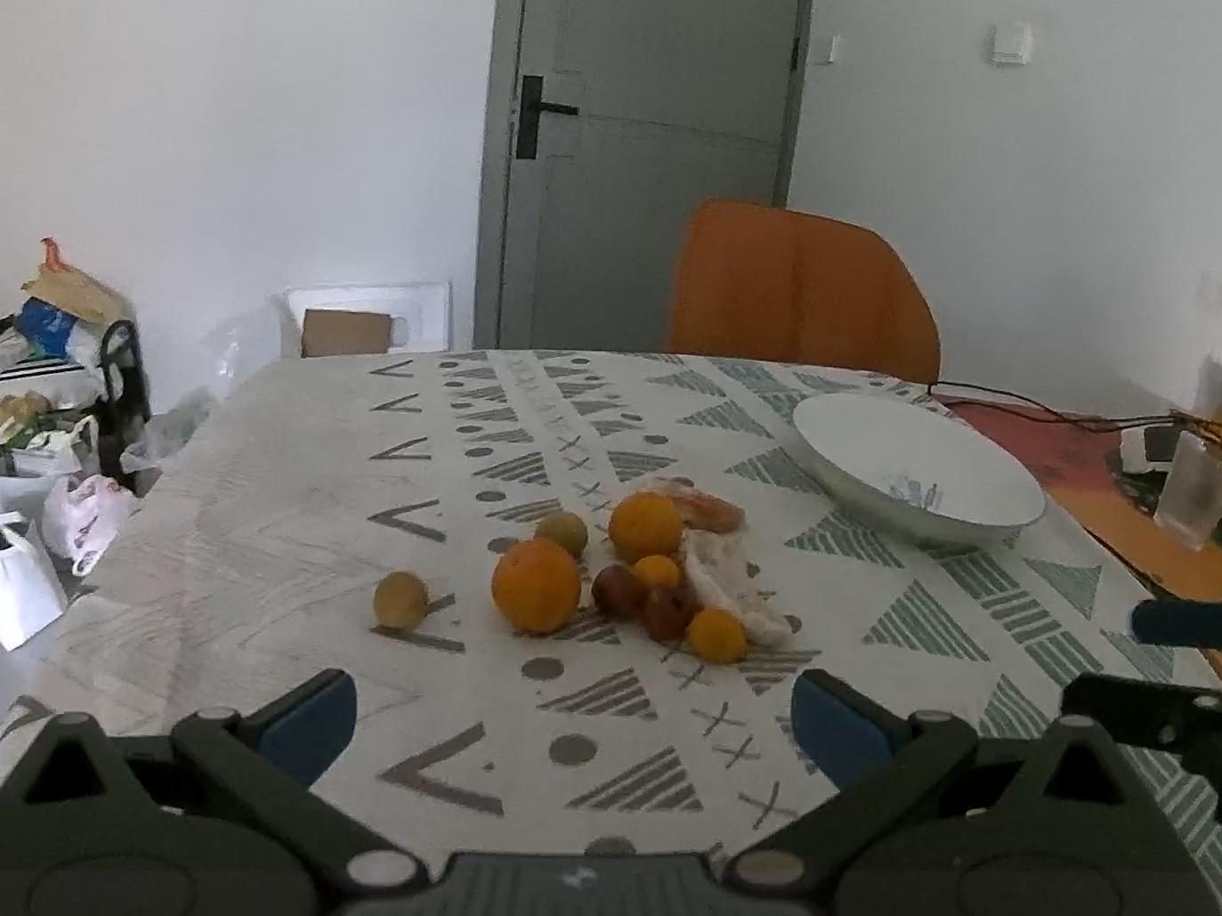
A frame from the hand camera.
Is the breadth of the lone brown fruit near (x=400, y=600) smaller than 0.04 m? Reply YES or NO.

YES

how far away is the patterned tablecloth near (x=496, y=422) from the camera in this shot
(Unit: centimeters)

48.5 cm

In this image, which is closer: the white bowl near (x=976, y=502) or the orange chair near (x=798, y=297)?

the white bowl

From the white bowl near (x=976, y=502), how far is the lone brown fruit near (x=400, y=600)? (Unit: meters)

0.416 m

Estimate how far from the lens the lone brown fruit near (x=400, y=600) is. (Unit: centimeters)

28.7 cm

